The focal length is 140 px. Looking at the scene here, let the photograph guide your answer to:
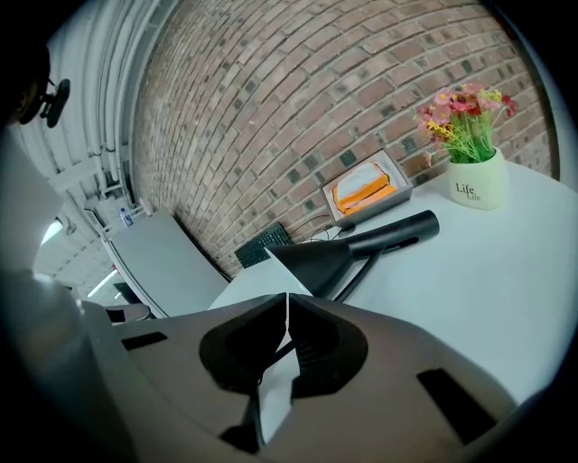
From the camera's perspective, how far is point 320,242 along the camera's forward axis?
223mm

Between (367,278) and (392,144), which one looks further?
(392,144)

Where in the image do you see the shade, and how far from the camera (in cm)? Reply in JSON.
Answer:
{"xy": [316, 257], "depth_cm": 19.6}

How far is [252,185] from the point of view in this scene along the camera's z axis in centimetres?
52.9

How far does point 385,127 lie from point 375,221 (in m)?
0.259

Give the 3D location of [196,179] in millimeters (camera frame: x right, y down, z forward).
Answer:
(-512, -275, 637)

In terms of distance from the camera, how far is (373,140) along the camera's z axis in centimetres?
30.2

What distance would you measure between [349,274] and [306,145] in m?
0.376

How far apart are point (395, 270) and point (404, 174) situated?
0.654 ft

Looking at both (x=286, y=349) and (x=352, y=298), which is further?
(x=352, y=298)

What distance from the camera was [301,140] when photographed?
0.377 metres

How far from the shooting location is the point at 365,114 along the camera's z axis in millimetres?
273

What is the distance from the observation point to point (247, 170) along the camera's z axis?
50.2 centimetres

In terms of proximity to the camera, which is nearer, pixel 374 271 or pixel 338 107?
pixel 374 271

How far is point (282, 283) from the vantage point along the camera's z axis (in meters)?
0.381

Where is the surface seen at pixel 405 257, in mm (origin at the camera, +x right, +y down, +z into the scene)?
(182, 43, 175)

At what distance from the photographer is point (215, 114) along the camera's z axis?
412 mm

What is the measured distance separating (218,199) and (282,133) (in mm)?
462
